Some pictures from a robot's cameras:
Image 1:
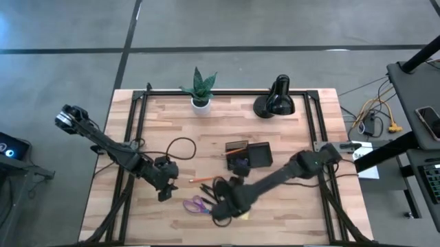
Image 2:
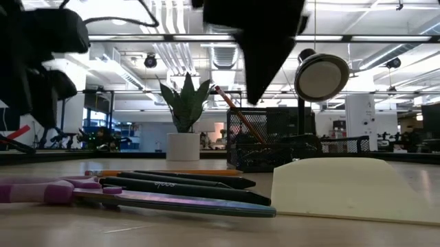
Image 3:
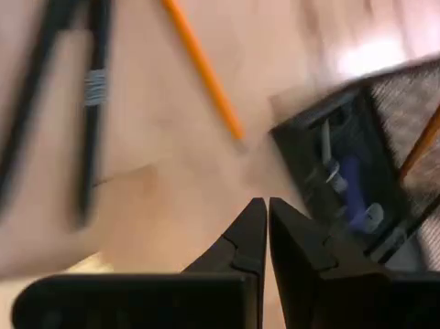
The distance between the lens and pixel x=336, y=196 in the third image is 0.213 metres.
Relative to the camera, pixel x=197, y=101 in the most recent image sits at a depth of 0.191 metres.
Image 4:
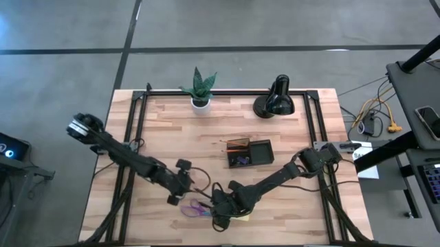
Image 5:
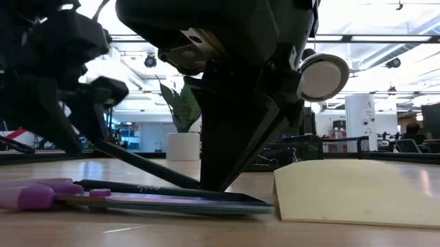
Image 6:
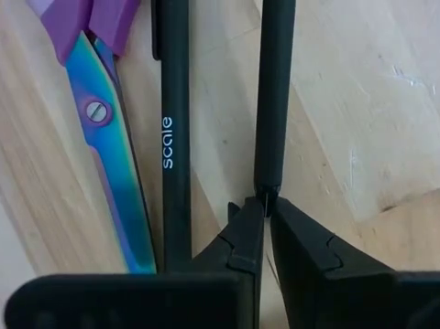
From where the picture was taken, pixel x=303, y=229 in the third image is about 0.078 metres away.
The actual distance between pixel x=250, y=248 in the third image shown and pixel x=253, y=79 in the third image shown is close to 0.161 metres.
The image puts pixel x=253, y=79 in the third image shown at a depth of 0.207 metres.
